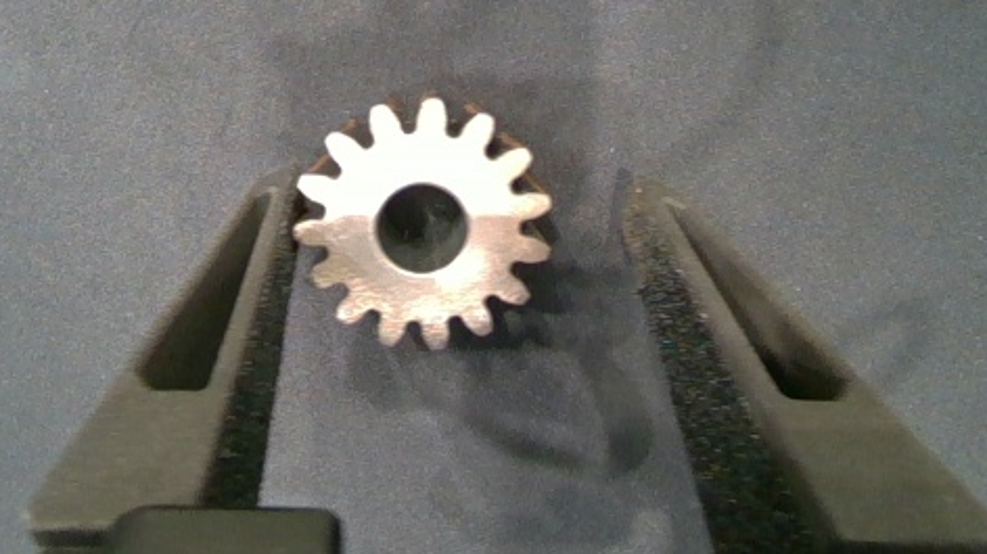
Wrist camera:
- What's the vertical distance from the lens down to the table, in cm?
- approx. 13.1 centimetres
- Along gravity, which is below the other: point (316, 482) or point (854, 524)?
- point (316, 482)
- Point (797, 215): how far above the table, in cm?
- approx. 0.0 centimetres
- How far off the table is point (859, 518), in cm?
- approx. 7.5 centimetres
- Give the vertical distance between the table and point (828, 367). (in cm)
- approx. 5.6 centimetres
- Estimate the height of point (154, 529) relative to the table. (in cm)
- approx. 7.7 centimetres
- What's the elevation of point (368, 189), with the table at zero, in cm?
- approx. 2.1 centimetres
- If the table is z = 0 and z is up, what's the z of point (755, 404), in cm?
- approx. 6.1 centimetres
